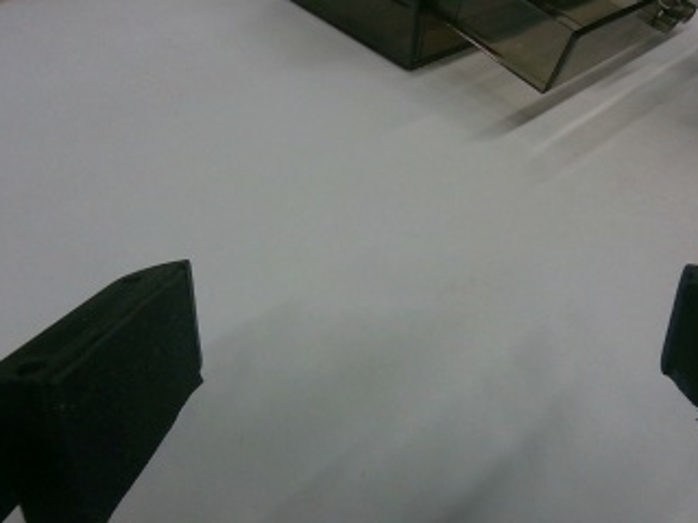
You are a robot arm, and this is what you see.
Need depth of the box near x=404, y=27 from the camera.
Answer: 25.9 cm
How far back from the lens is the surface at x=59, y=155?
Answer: 21.2 cm
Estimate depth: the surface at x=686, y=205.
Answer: 20.8 cm
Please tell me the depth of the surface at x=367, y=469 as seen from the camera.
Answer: 13.0 cm
